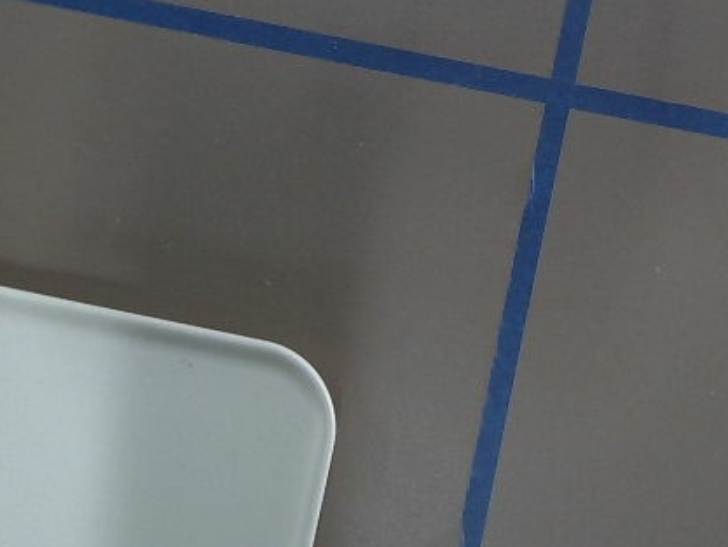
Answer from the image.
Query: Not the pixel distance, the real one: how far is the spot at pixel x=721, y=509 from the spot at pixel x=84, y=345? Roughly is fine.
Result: 27 cm
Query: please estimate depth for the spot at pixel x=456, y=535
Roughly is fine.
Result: 34 cm
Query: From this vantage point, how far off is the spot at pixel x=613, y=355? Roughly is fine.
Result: 33 cm
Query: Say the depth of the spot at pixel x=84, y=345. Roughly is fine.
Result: 34 cm
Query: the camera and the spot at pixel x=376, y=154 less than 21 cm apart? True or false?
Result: false
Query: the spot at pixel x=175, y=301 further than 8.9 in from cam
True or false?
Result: true
